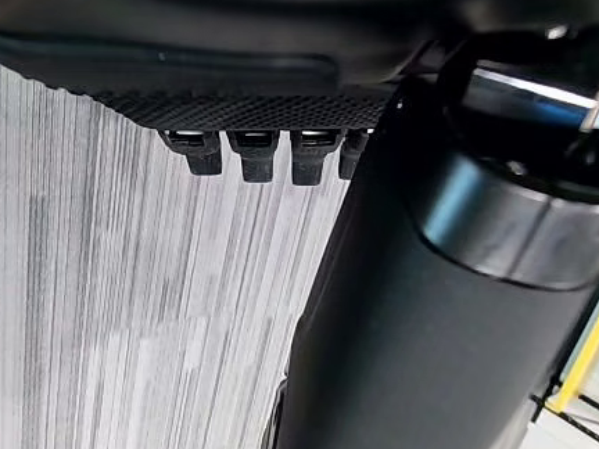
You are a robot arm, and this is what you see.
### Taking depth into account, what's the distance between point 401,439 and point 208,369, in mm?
Approximately 943 mm.

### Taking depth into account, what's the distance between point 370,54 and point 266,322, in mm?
Approximately 990 mm.

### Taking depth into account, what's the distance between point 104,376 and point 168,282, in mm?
Approximately 203 mm.

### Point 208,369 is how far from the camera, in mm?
About 943 mm from the camera.

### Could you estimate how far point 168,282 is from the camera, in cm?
Estimated at 77 cm.

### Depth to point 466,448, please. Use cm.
Estimated at 7 cm.

